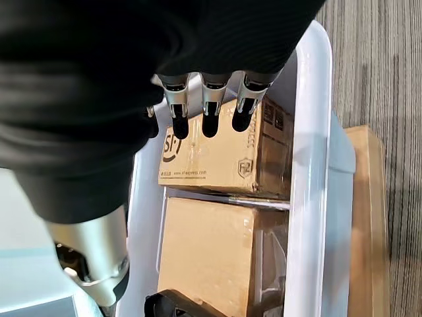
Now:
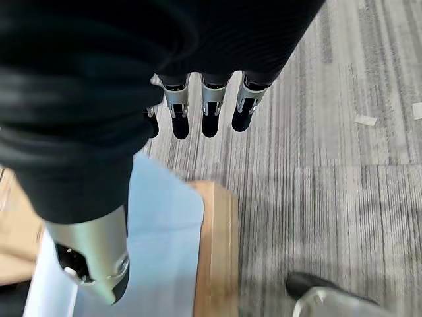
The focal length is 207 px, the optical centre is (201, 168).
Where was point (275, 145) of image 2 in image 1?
out of view
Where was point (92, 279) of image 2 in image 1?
on the gripper
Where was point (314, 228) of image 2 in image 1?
out of view
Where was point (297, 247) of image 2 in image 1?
out of view
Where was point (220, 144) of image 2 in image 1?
[353, 88]
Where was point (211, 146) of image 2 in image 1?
[342, 93]
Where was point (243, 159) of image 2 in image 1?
[390, 101]
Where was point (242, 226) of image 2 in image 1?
[394, 182]
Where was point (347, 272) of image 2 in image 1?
out of view
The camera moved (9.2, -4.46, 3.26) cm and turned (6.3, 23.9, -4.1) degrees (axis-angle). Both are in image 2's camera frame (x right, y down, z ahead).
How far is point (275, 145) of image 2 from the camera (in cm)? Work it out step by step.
Same point in image 1: out of view, so can't triangulate
Depth ≈ 60.1 cm
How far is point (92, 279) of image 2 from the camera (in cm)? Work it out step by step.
Same point in image 1: it moves with the camera, so can't triangulate
Depth ≈ 7.6 cm
